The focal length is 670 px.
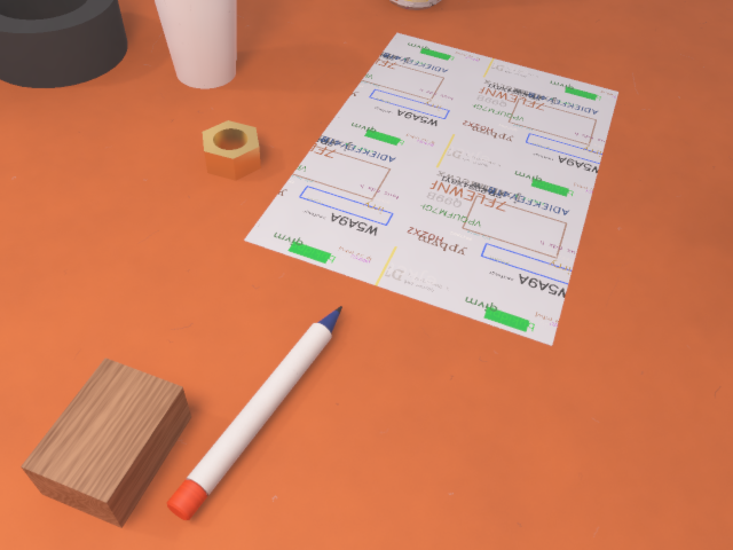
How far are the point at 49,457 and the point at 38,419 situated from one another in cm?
5.4

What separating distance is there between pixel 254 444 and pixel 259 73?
1.127 ft

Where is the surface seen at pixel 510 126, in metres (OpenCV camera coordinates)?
(0.118, -0.122, 0.549)

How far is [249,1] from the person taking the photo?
65.5 cm

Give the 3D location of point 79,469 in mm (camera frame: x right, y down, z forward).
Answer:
(-131, 89, 310)

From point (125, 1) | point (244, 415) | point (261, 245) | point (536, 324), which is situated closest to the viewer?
point (244, 415)

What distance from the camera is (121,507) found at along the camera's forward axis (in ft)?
1.039

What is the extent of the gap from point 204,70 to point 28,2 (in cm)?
17.6

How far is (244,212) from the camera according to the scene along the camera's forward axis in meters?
0.467

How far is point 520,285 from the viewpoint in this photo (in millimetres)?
437

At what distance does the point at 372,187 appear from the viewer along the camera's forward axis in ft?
1.611

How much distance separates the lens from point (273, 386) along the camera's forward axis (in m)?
0.363

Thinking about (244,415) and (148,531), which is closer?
(148,531)

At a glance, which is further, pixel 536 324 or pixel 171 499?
pixel 536 324

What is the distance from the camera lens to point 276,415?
0.367 meters

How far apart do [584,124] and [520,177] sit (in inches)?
3.78

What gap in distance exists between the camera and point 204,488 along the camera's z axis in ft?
1.073
